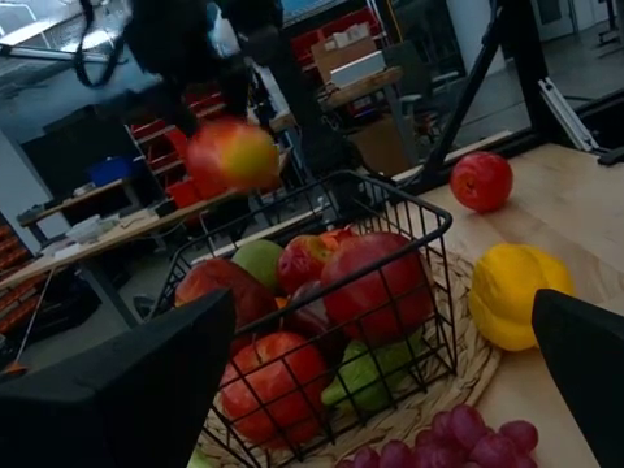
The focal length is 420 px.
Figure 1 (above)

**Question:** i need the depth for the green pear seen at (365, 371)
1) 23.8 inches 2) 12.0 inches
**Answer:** 2

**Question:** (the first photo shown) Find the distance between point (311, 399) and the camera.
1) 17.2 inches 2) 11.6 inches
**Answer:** 2

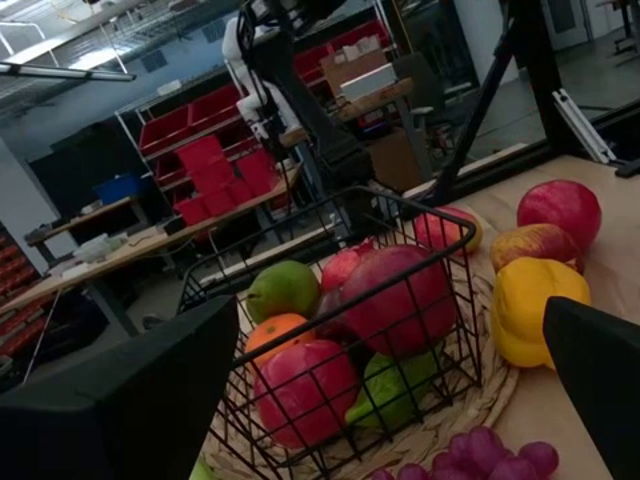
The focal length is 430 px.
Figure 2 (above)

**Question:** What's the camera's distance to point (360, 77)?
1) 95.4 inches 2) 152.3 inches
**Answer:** 1

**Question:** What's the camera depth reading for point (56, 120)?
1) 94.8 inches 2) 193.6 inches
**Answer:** 2

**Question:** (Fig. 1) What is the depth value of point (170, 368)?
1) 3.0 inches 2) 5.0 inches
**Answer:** 1

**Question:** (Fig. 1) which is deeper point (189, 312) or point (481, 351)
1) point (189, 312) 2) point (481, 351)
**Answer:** 2

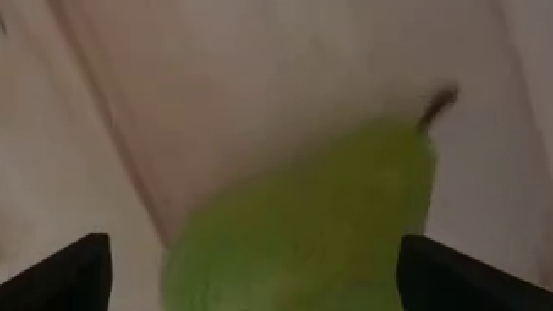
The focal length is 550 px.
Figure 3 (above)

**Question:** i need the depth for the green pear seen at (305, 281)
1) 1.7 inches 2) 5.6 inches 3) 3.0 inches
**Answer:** 2

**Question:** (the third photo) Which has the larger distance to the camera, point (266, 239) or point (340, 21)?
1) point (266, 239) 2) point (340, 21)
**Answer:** 2

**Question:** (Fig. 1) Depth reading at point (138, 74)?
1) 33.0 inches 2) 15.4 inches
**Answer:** 2

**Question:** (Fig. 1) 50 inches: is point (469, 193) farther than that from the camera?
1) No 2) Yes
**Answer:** 1

